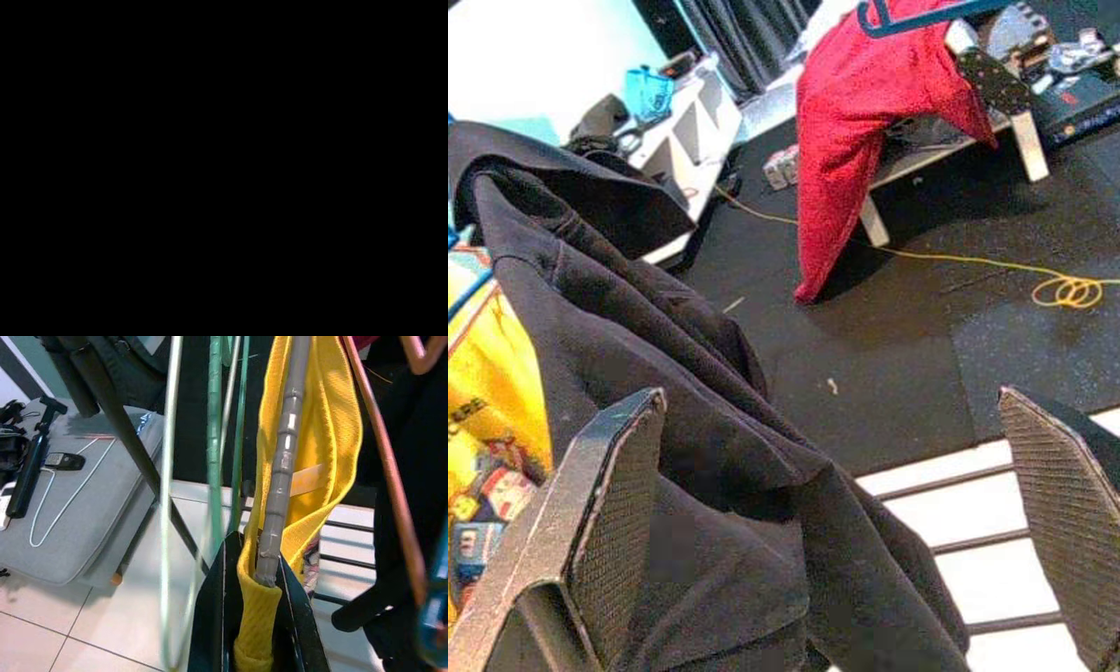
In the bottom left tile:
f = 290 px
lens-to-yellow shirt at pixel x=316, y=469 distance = 126 millimeters
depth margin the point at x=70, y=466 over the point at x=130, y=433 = 495 millimeters
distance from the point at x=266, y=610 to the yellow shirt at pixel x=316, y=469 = 80 millimeters
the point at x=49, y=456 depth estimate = 793 millimeters
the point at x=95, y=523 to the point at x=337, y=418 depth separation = 576 millimeters
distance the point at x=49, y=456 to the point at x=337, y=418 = 864 millimeters
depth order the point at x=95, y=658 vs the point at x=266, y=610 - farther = the point at x=95, y=658
